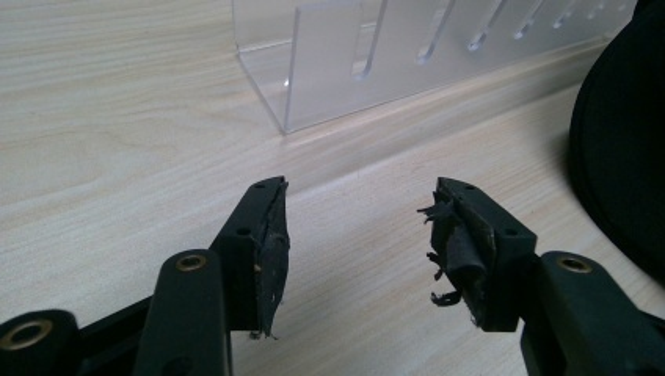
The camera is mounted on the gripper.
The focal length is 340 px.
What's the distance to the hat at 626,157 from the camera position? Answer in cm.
Roughly 18.1 centimetres
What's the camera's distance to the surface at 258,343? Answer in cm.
Roughly 12.3 centimetres
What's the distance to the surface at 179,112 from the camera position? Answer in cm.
Roughly 17.0 centimetres
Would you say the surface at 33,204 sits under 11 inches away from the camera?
Yes
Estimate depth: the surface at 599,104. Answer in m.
Roughly 0.185 metres
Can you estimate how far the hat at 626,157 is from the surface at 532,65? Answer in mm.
Roughly 98 millimetres
